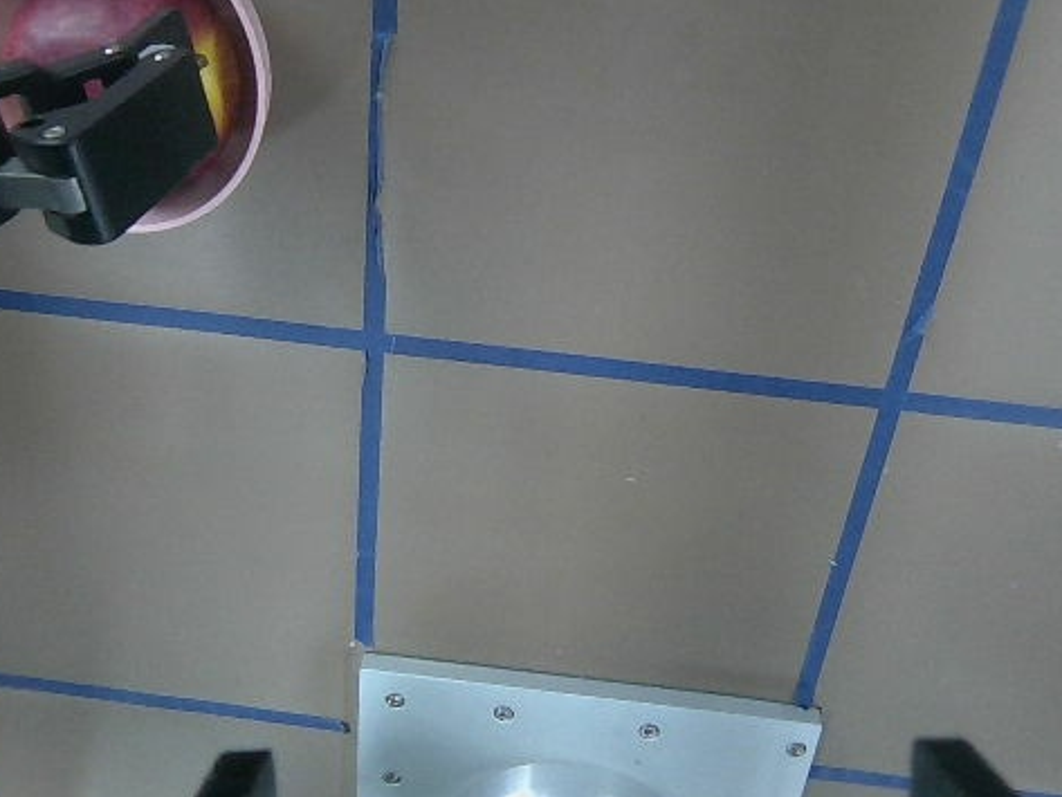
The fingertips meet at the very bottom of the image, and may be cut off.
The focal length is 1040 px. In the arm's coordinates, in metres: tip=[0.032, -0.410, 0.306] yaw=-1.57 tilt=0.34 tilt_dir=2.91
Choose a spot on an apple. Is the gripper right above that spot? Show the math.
Apple: pixel (84, 10)
Where the gripper would land: (597, 226)
Gap right in the image: about -0.179 m
Gap up in the image: about 0.093 m
Image right, in the arm's axes = (cos(yaw), sin(yaw)) = (cos(-1.57), sin(-1.57)) = (0.001, -1.000)
Image up, in the arm's axes = (-sin(yaw), cos(yaw)) = (1.000, 0.001)
Move = gap right * image right + gap up * image up = -0.179 * (0.001, -1.000) + 0.093 * (1.000, 0.001) = (0.093, 0.179) m
Goal = tip + move = (0.032, -0.410) + (0.093, 0.179) = (0.125, -0.231) m
Length of the move = sqrt(0.093^2 + 0.179^2) = 0.202 m
Lined up (within 0.02 m)? 0.202 >= 0.02, so no
